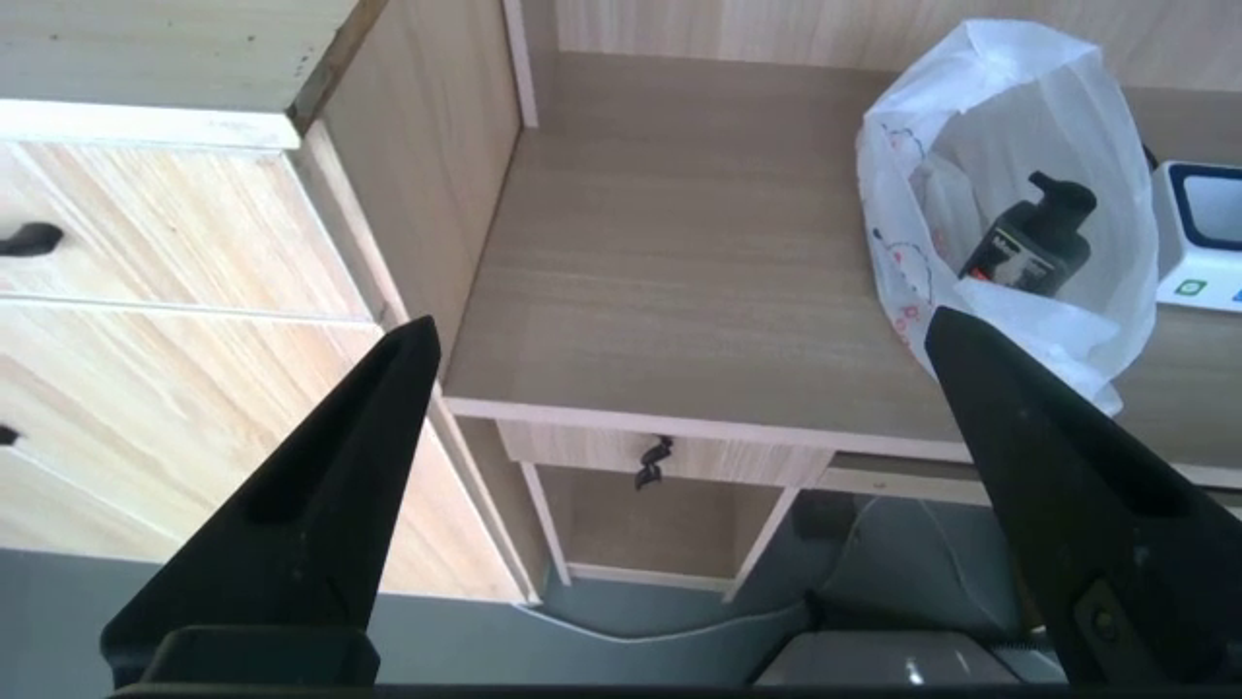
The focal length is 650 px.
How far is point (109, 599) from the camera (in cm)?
116.9
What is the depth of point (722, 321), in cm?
54.6
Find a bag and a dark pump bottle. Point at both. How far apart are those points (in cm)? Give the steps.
Bag: pixel (1002, 109), depth ≈ 60.2 cm
Dark pump bottle: pixel (1033, 251), depth ≈ 46.3 cm
Offset across the image ≈ 17.0 cm
Depth offset = 60.2 - 46.3 = 13.9 cm
Total distance = √(offset across the image² + depth offset²) = √(17.0² + 13.9²) = 22.0 cm
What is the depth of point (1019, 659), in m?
1.059
